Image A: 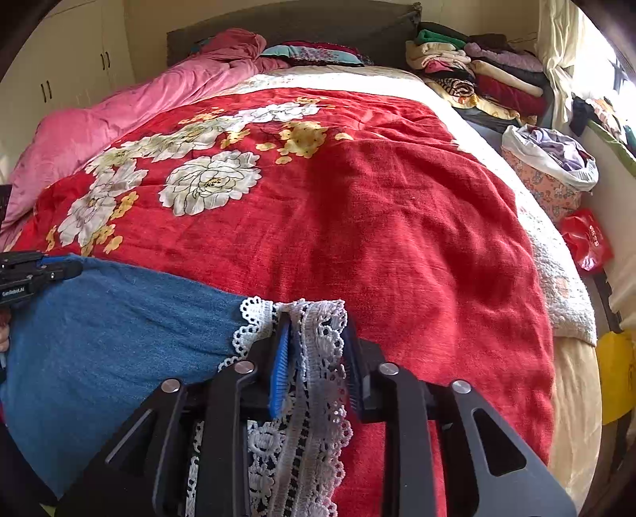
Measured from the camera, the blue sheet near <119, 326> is 105 mm away.
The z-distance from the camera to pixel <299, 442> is 73 mm.
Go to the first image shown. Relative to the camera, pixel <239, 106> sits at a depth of 411 mm.
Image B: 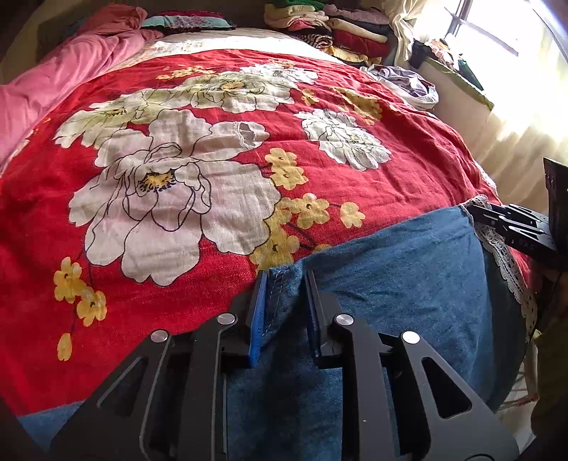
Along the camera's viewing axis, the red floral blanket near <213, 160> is 152 mm out.
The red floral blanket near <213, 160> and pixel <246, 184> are 34 mm apart.
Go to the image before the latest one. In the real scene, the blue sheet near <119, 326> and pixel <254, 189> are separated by 155 mm, point to point.
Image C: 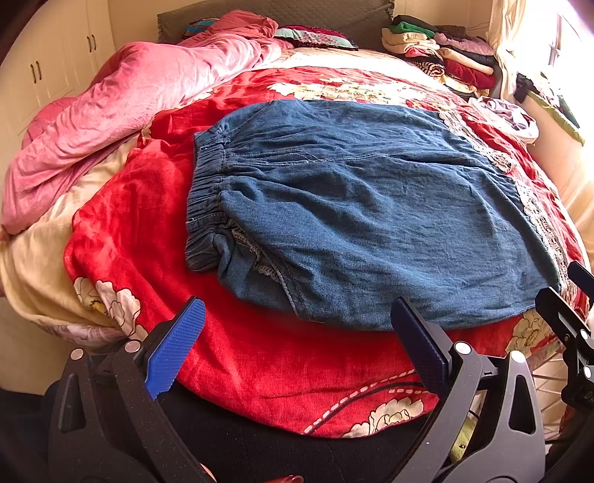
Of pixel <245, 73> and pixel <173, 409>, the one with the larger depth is pixel <245, 73>.
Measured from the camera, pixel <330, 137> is 255 mm away.
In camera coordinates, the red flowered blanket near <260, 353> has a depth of 145 mm.
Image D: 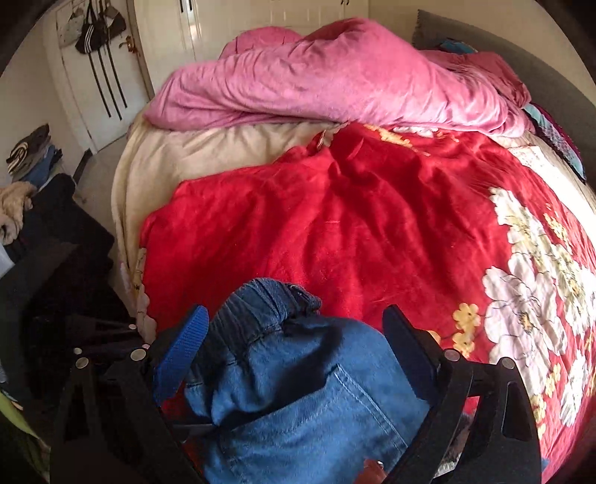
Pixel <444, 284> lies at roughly 171 mm from the camera.
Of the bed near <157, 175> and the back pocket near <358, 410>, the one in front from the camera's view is the back pocket.
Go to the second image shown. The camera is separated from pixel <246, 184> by 146 mm.
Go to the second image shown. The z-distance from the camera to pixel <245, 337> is 68 mm.
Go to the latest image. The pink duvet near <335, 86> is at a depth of 285 mm.
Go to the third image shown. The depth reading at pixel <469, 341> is 147 mm.
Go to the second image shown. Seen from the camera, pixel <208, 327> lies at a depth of 67 mm.
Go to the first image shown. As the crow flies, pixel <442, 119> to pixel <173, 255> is 463 mm.
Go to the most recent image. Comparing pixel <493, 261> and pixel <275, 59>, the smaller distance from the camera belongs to pixel <493, 261>.
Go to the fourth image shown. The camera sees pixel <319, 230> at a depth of 213 mm.
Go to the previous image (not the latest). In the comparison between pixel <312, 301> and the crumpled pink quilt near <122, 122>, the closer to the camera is pixel <312, 301>.
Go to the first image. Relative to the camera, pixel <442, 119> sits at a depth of 347 mm.
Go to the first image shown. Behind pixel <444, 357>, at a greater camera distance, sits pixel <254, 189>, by 100 mm.
